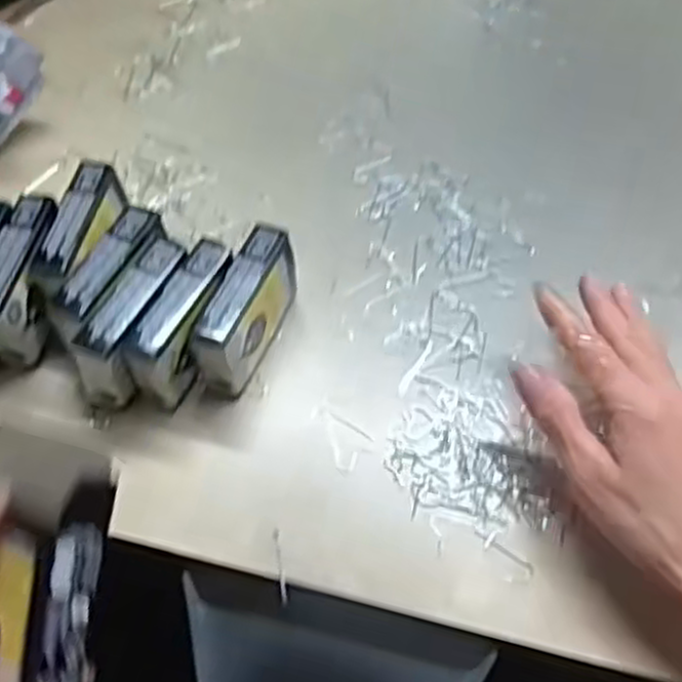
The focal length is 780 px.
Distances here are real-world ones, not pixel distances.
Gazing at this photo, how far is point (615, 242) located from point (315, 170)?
193mm

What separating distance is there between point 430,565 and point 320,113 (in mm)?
304

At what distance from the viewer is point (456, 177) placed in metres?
0.498

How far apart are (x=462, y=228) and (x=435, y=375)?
0.344 ft

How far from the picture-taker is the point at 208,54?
0.547 metres

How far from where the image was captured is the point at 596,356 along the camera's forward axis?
0.365m

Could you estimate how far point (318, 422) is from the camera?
0.412 m

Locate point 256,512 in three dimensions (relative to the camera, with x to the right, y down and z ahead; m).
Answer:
(-0.040, 0.082, 0.387)

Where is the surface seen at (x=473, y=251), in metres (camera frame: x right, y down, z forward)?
(0.080, -0.054, 0.469)

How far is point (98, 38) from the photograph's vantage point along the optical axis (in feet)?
1.800

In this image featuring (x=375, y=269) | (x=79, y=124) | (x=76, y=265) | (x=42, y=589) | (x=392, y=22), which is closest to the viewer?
(x=42, y=589)

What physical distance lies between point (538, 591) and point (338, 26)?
0.413m

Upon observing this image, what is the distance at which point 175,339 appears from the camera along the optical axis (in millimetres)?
378

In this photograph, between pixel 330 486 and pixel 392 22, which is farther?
pixel 392 22

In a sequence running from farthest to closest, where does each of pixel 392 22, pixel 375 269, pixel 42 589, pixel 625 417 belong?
pixel 392 22, pixel 375 269, pixel 625 417, pixel 42 589

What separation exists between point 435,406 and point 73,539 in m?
0.203

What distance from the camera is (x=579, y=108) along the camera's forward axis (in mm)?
530

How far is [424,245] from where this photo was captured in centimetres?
46.9

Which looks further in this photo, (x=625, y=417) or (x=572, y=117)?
(x=572, y=117)

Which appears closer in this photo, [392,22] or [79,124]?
[79,124]

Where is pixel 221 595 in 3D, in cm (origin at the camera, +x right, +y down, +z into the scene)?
(-5.8, 12.3, 39.5)

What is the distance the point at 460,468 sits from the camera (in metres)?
0.398

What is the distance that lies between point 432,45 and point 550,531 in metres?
0.359
